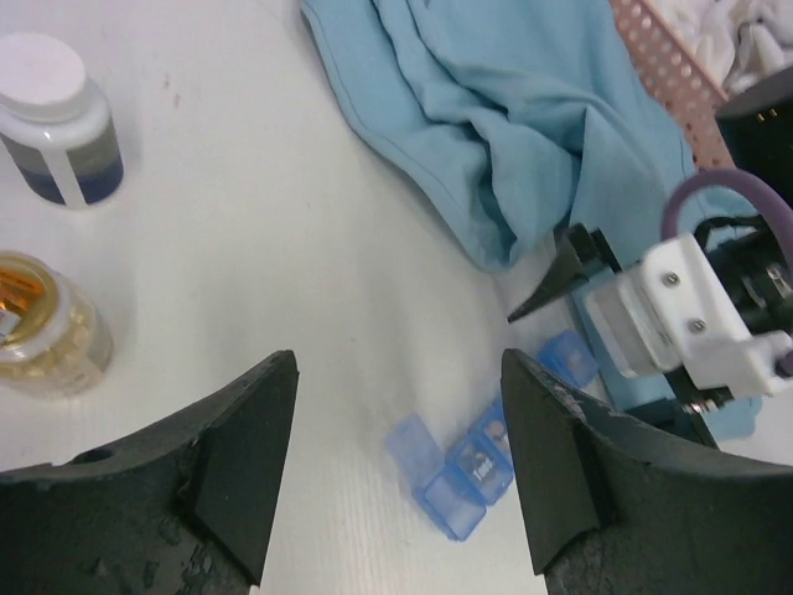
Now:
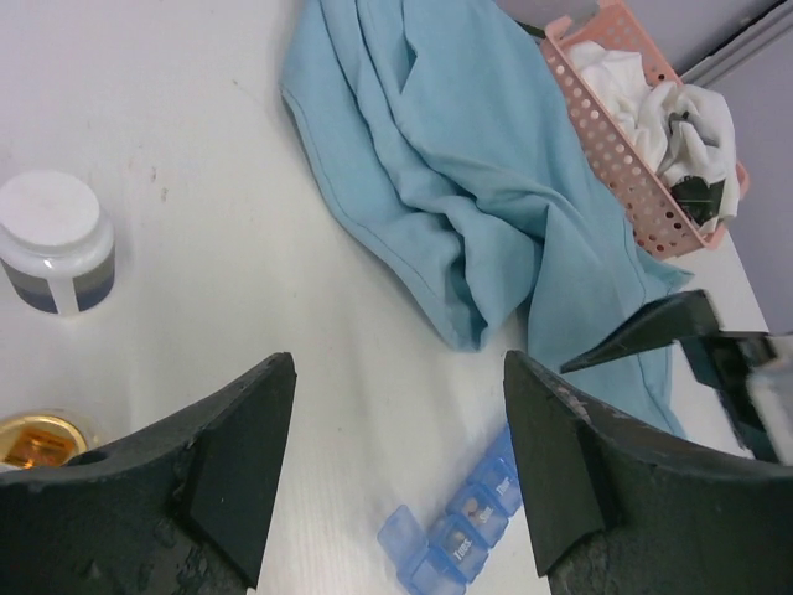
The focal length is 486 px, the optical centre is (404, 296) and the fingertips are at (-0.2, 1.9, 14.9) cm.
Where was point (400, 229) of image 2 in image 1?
[422, 139]
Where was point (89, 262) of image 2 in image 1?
[83, 135]
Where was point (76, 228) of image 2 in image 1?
[61, 88]
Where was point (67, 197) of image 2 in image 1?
[54, 60]
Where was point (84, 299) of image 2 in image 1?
[88, 187]
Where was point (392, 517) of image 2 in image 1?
[401, 425]
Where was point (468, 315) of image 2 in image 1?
[496, 231]
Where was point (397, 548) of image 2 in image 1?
[408, 460]
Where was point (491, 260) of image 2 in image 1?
[521, 172]
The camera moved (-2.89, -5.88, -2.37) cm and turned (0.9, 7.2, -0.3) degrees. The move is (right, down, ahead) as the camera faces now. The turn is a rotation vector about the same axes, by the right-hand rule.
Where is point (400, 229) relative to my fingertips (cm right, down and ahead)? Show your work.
Same point in image 1: (422, 139)
Lens distortion: small
Without the rotation = (422, 139) rotated by (-0.9, -7.2, 0.3) degrees = (362, 147)
Parallax in y = 147 − 229 = -82 px
Pixels from centre = 147 − 296 = -149 px
Depth = (focal length × move down − pixels from centre × move ahead) / parallax = (486 × (-5.88) − (-149) × (-2.37)) / (-82) = (-2857.68 − 353.13) / (-82) = -3210.81 / (-82) = 39.2 cm
Right of the camera = (x − centre x) × depth / focal length = (400 − 404) × 39.2 / 486 = -0.3 cm
Down from the camera = (y − centre y) × depth / focal length = (229 − 296) × 39.2 / 486 = -5.4 cm
From the fingertips = (right, down, depth) − fingertips = (-0.3, -5.4, 39.2) − (-0.2, 1.9, 14.9) = (-0.1, -7.3, 24.3) cm
Between the fingers? no
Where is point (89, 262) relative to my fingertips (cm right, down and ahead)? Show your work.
Same point in image 1: (83, 135)
Lens distortion: small
Without the rotation = (83, 135) rotated by (-0.9, -7.2, 0.3) degrees = (-10, 126)
Parallax in y = 126 − 262 = -136 px
Pixels from centre = 126 − 296 = -170 px
Depth = (focal length × move down − pixels from centre × move ahead) / parallax = (486 × (-5.88) − (-170) × (-2.37)) / (-136) = (-2857.68 − 402.9) / (-136) = -3260.58 / (-136) = 24.0 cm
Right of the camera = (x − centre x) × depth / focal length = (89 − 404) × 24.0 / 486 = -15.6 cm
Down from the camera = (y − centre y) × depth / focal length = (262 − 296) × 24.0 / 486 = -1.7 cm
From the fingertips = (right, down, depth) − fingertips = (-15.6, -1.7, 24.0) − (-0.2, 1.9, 14.9) = (-15.4, -3.6, 9.1) cm
Between the fingers? no
